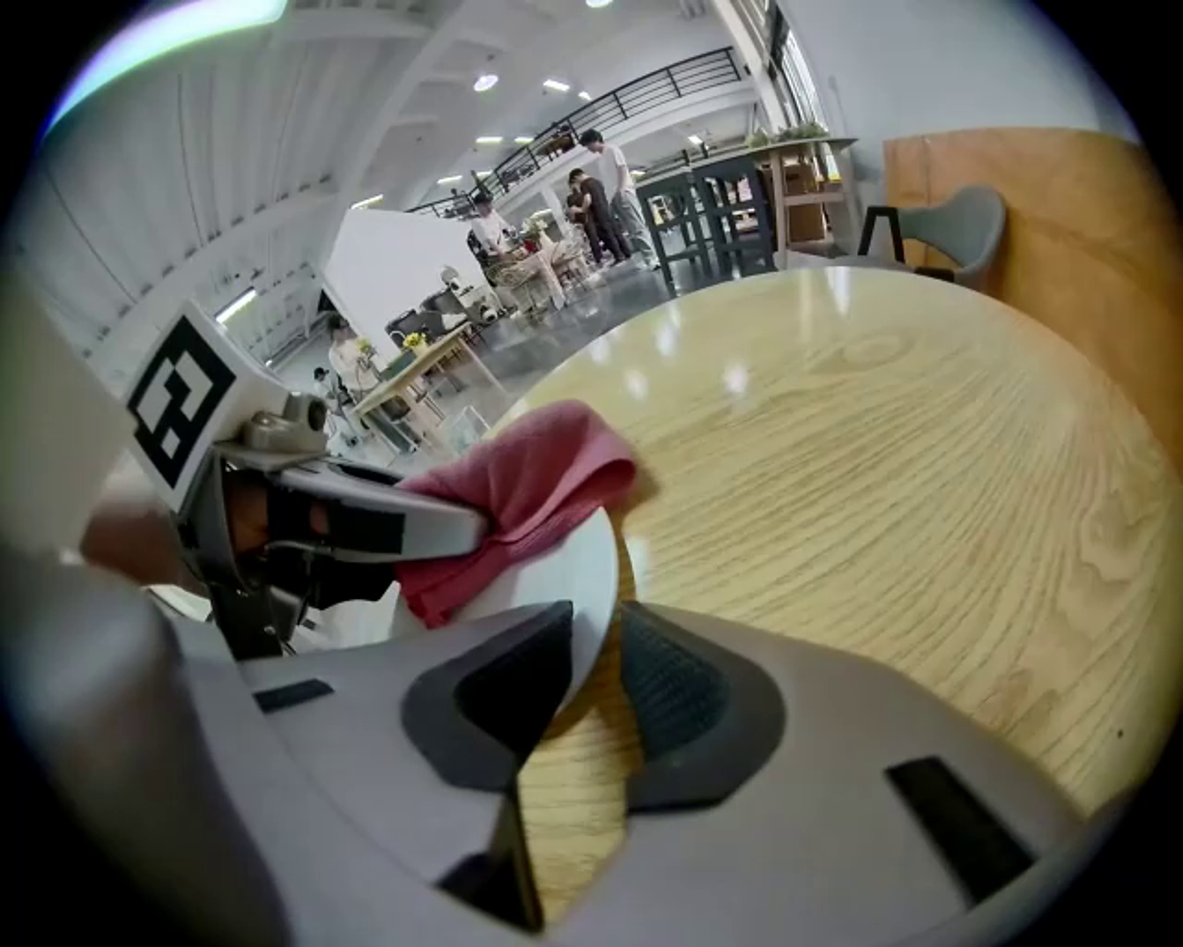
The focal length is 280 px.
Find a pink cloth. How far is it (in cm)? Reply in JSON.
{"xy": [557, 465], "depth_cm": 15.7}
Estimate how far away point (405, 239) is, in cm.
346.4
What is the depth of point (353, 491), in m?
0.10
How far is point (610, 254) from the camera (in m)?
3.80
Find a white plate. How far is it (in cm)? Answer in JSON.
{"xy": [581, 570], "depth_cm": 12.4}
